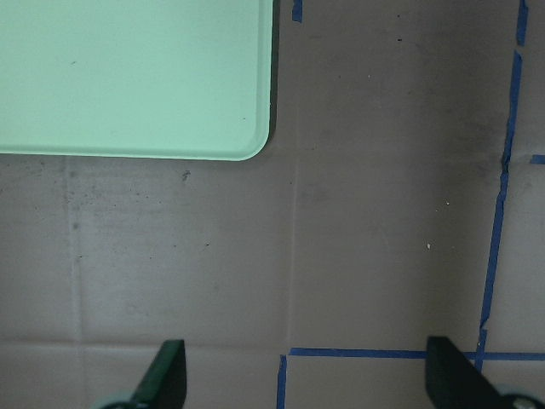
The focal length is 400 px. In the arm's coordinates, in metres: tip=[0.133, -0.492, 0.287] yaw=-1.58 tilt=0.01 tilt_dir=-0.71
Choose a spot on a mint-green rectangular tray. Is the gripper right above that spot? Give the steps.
Mint-green rectangular tray: pixel (145, 78)
Where the gripper would land: (284, 228)
Error right in the image ≈ -0.144 m
Error up in the image ≈ 0.167 m
Image right, in the arm's axes = (cos(yaw), sin(yaw)) = (cos(-1.58), sin(-1.58)) = (-0.009, -1.000)
Image up, in the arm's axes = (-sin(yaw), cos(yaw)) = (1.000, -0.009)
Move = error right × image right + error up × image up = -0.144 × (-0.009, -1.000) + 0.167 × (1.000, -0.009) = (0.168, 0.142) m
Target = tip + move = (0.133, -0.492) + (0.168, 0.142) = (0.301, -0.350) m
Distance to move = √(0.168² + 0.142²) = 0.220 m
Lined up (within 0.02 m)? 0.220 ≥ 0.02, so no
